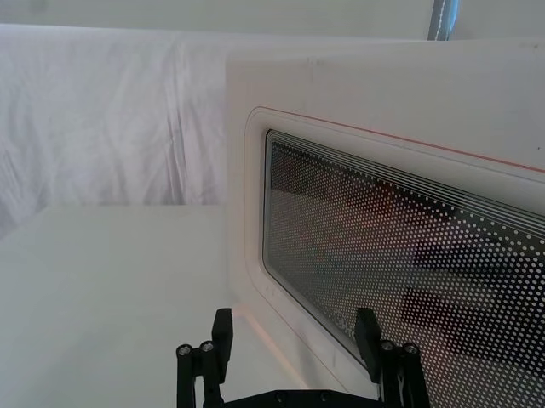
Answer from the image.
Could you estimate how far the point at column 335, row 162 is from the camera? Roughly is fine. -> Roughly 200 millimetres from the viewpoint.
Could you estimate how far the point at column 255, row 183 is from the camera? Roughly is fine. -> Roughly 281 millimetres from the viewpoint.
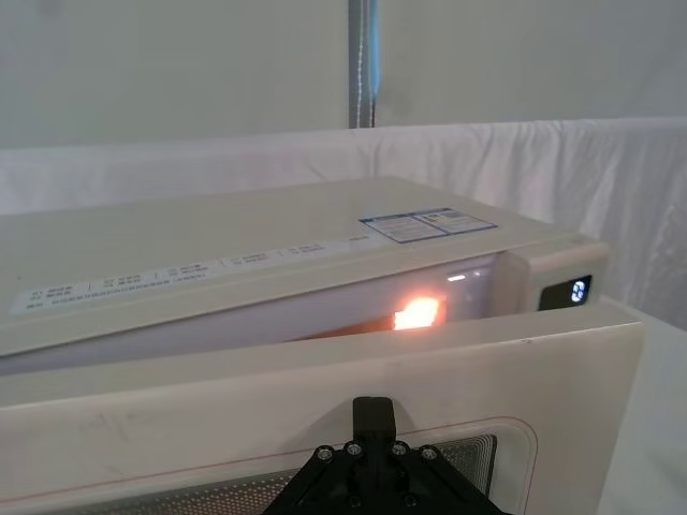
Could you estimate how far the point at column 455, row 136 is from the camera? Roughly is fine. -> Roughly 646 millimetres from the viewpoint.
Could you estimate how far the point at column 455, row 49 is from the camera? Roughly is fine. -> Roughly 872 millimetres from the viewpoint.
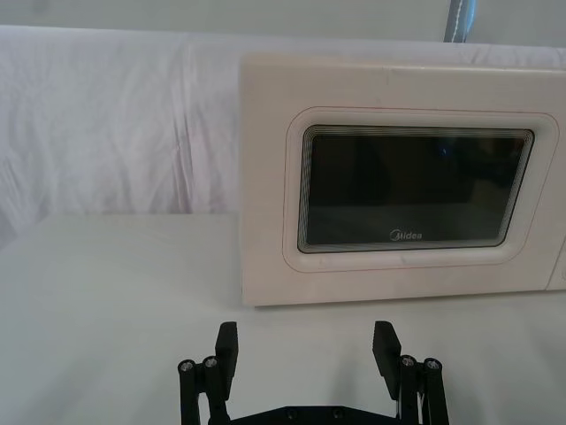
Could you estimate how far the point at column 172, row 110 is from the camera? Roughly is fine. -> Roughly 629 millimetres from the viewpoint.
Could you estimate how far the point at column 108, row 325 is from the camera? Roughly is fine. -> Roughly 360 millimetres from the viewpoint.
